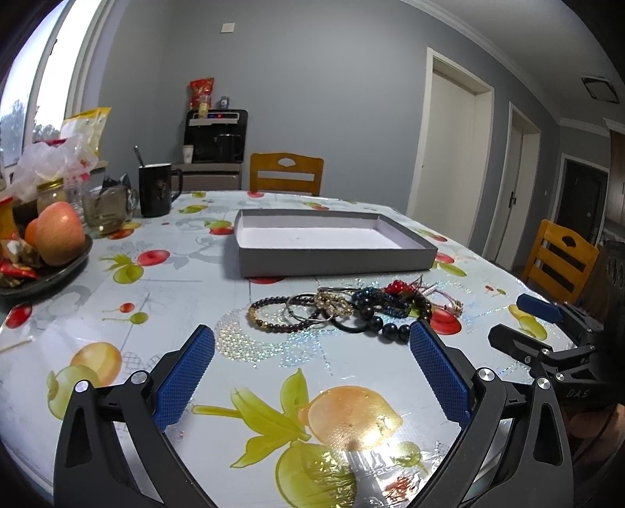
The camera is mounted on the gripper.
(1) What's the camera depth reading for the spot at <442, 301>? (Unit: cm) A rough figure will do. Digits only.
Solution: 27
(2) how far the spot at <418, 451> from the spot at <320, 215>
(Unit: cm) A rough figure will do. Digits only.
Solution: 42
(3) Would you say the spot at <157, 227> or the spot at <418, 451> is farther from the camera?
Solution: spot at <157, 227>
(4) Which lies at the greater depth: the spot at <441, 93> or the spot at <229, 76>?
Solution: spot at <441, 93>
(5) Which is at a greater distance from the camera, the spot at <380, 461> or the spot at <320, 215>?
Solution: spot at <320, 215>
(6) Compute the norm of the vector from the spot at <157, 227> to the spot at <380, 461>. (Unit: cm) A rough figure will do. Digits only.
Solution: 48
